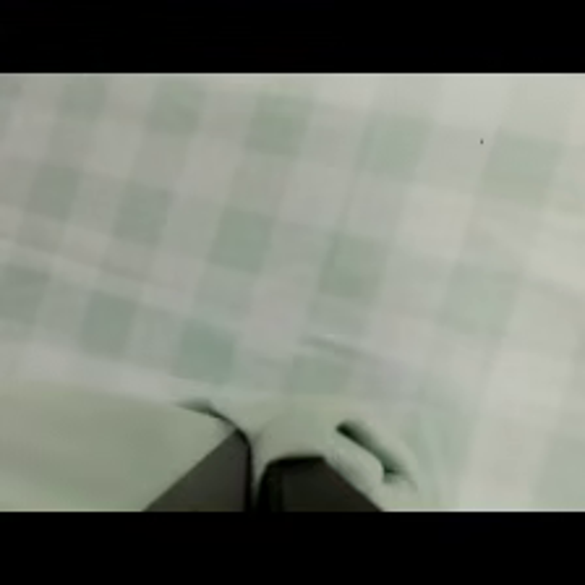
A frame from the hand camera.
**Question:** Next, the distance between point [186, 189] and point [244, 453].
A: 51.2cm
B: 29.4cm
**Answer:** B

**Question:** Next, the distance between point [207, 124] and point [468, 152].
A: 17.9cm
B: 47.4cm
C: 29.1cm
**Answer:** A

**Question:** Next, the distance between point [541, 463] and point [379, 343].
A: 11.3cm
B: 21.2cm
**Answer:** A

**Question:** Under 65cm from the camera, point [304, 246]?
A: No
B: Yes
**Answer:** B

